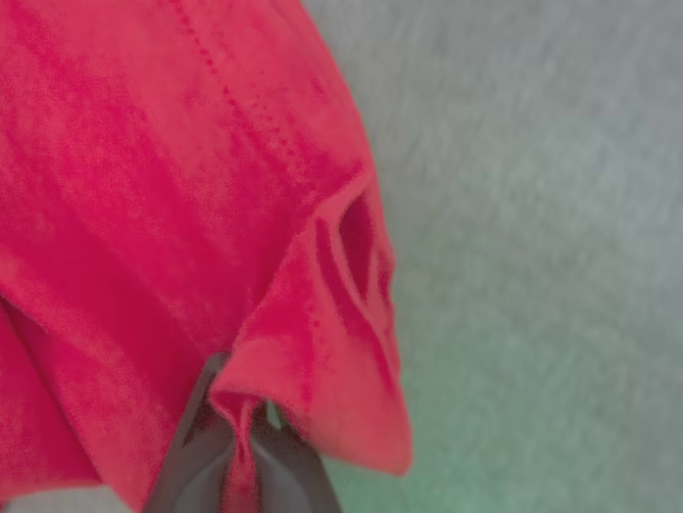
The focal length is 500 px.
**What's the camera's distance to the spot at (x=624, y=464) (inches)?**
approximately 5.1 in

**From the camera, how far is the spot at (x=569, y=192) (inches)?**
approximately 5.0 in

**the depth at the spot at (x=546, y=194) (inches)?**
approximately 5.0 in

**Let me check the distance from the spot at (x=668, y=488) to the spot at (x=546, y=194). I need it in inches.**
approximately 3.0 in

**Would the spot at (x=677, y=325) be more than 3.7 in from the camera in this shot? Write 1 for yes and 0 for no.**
1

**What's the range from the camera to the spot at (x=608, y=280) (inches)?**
approximately 5.1 in

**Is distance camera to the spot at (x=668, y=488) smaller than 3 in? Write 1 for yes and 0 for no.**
0

